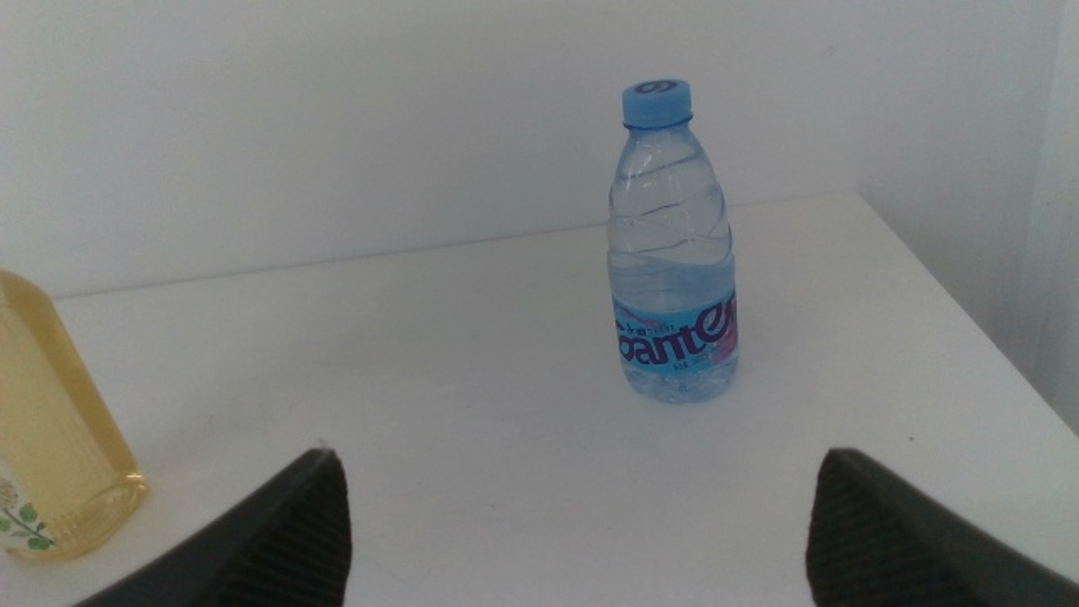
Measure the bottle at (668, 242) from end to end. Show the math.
True size ≈ 16.4 cm
Edges: (655, 82), (682, 401)
Size in the image = √((682 - 655)² + (401 - 82)²) = 320 px
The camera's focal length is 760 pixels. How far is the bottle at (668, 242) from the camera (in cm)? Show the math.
Distance from the camera = focal length · true size / size in the image = 760 · 16.4 / 320 = 38.9 cm
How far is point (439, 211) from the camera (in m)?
0.636
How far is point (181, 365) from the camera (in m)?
0.537
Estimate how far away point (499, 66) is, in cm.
57.3
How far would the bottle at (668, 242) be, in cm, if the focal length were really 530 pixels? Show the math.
Distance from the camera = focal length · true size / size in the image = 530 · 16.4 / 320 = 27.2 cm
